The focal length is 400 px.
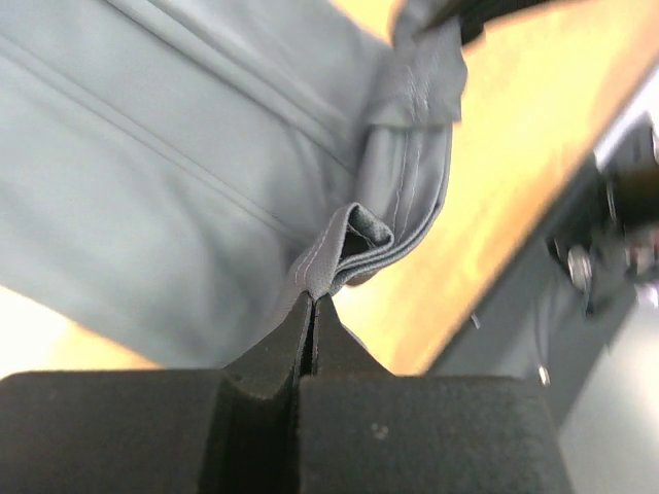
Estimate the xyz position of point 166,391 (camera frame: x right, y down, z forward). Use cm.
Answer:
(-1.4, 1.1, 3.3)

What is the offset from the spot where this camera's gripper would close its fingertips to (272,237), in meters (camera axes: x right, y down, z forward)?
(-0.029, -0.027, 0.092)

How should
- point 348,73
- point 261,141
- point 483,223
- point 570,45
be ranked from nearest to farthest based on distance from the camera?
point 261,141
point 348,73
point 483,223
point 570,45

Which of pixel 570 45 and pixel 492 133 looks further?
pixel 570 45

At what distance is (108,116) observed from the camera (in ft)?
0.687

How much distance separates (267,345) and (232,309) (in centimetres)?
13.9

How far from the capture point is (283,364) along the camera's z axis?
0.271ft

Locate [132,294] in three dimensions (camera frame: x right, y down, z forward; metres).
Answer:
(-0.104, 0.022, 0.208)

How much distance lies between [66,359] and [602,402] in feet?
1.319

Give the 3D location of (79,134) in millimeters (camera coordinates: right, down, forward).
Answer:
(-129, -60, 204)

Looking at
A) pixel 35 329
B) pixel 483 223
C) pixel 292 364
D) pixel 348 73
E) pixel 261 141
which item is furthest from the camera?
pixel 483 223

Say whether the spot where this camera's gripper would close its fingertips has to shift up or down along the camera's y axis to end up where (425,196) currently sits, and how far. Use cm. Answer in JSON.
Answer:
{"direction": "up", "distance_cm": 4.3}

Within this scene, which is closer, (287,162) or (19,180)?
(19,180)

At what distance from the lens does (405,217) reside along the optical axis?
174 mm

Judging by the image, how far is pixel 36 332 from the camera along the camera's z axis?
19.0 centimetres

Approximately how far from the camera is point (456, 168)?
0.303 metres

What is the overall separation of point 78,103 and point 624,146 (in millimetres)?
453

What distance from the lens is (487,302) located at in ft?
1.001

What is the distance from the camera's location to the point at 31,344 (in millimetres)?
189

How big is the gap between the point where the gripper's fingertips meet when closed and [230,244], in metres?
0.099

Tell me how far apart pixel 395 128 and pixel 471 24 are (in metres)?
0.052

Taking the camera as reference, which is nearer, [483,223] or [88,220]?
[88,220]

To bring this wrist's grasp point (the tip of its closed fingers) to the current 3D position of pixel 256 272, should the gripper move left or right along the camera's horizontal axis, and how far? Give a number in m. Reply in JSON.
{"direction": "left", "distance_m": 0.037}

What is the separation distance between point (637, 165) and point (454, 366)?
0.947ft

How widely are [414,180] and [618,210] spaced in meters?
0.274

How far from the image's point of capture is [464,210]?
30.3cm

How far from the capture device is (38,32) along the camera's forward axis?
200mm
